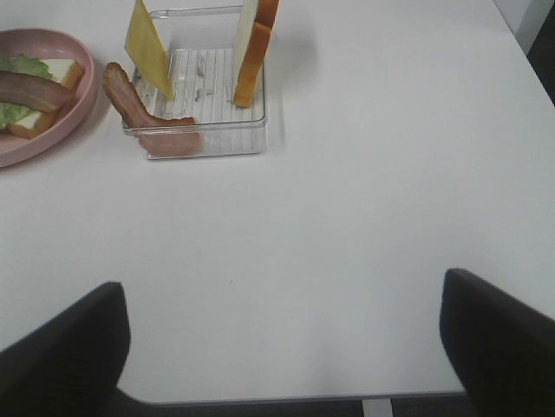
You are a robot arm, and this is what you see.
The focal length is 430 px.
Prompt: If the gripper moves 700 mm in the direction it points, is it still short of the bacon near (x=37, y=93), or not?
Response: No

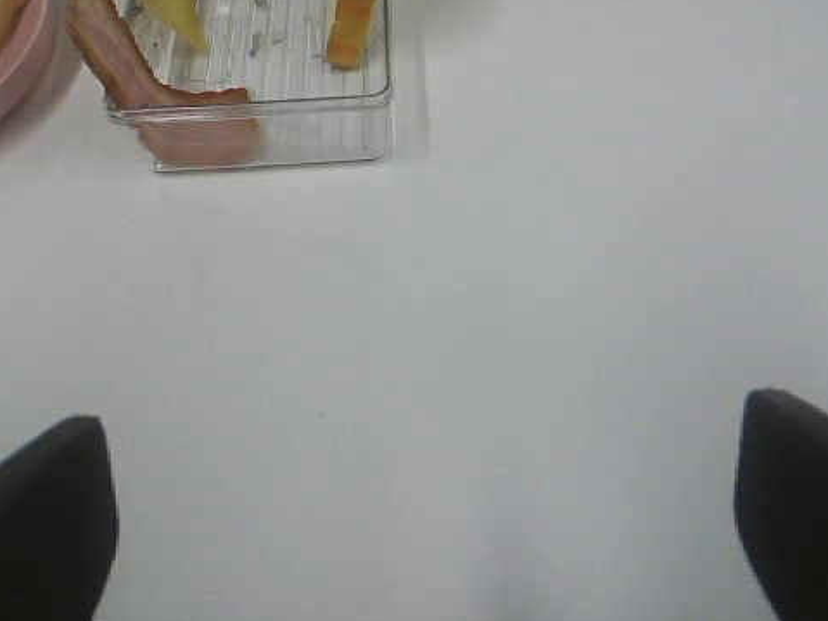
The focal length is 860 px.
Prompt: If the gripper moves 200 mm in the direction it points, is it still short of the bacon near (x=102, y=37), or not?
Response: Yes

